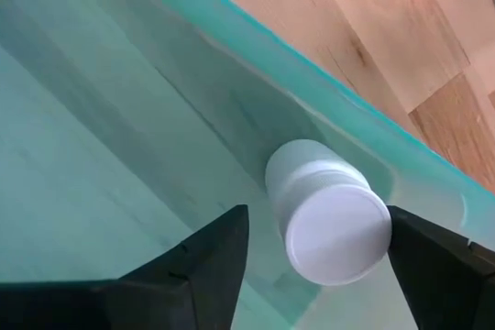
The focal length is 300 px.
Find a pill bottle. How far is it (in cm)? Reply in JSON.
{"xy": [325, 213], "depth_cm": 8.9}
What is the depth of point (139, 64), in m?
0.134
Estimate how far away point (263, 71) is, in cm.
14.3
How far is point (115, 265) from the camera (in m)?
0.155
